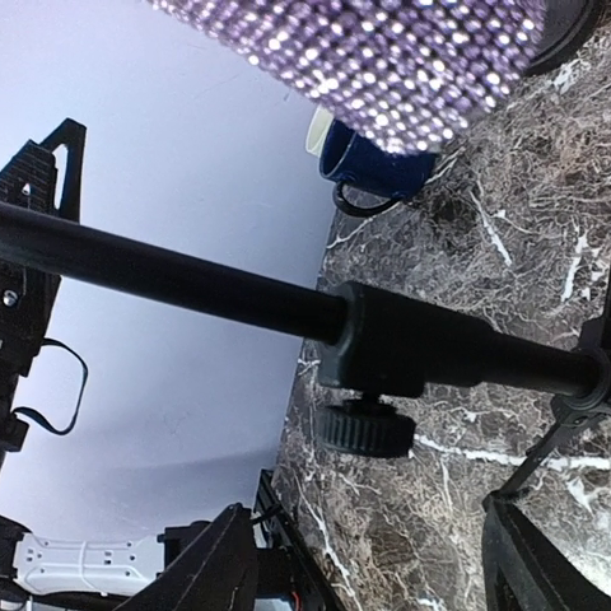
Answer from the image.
Query: Which side of centre would the glittery microphone appear on in a copy of this photo wrongly mirrored left-to-right once, left or right?
Result: left
Query: Suppose the glittery microphone gets flicked horizontally so it crosses the whole picture before leaving. Does it go right or left?
Result: left
Query: Subtracting the camera distance of the blue mug from that of the glittery microphone, is the result positive or negative?
Result: negative
Query: Advising a photographer using on-camera flash on two matching objects: which risks being overexposed, the glittery microphone or the blue mug?
Result: the glittery microphone
